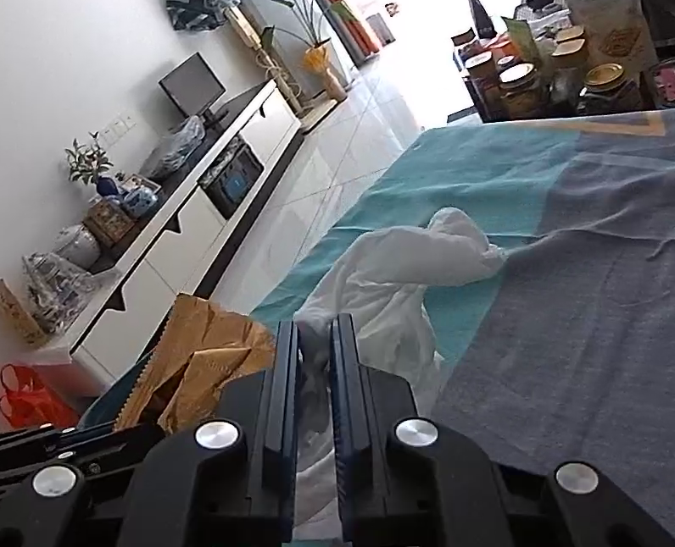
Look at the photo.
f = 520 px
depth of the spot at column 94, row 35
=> 92.5in
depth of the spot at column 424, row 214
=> 15.0in
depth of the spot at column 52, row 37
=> 83.7in
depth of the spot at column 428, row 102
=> 100.8in
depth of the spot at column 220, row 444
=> 3.3in
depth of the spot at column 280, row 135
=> 116.0in
